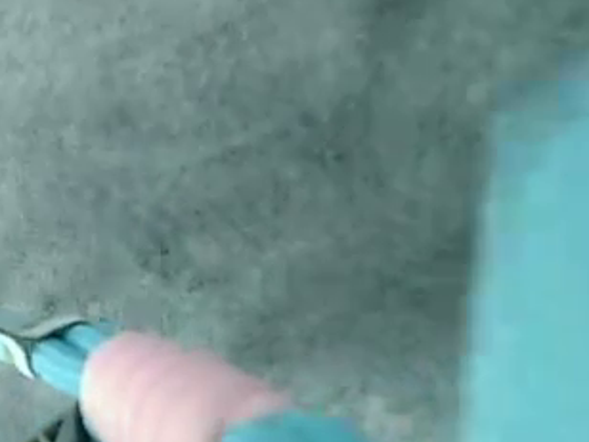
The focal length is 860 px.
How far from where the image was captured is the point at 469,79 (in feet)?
0.448

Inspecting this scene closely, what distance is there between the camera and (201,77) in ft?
0.490

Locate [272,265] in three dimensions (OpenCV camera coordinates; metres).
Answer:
(-0.004, 0.008, 0.148)

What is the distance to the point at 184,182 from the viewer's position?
0.498 ft

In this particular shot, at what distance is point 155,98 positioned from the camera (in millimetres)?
152

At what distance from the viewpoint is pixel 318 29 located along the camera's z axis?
14.3 centimetres

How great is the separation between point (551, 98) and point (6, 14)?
0.097 meters

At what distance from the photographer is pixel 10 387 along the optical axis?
16.2 cm

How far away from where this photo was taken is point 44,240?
0.530 ft

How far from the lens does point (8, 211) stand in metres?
0.164

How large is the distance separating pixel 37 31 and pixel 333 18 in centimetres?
5.6

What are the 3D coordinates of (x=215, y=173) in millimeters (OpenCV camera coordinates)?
(-14, -8, 150)

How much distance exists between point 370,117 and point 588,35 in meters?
0.032

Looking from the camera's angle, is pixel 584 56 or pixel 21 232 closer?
pixel 584 56

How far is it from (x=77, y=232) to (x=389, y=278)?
0.059 metres

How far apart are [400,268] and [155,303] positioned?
4.5cm

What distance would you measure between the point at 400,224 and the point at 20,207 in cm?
7.3

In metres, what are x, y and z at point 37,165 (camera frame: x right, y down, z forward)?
(-0.049, -0.011, 0.161)

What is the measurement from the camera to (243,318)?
0.493 feet
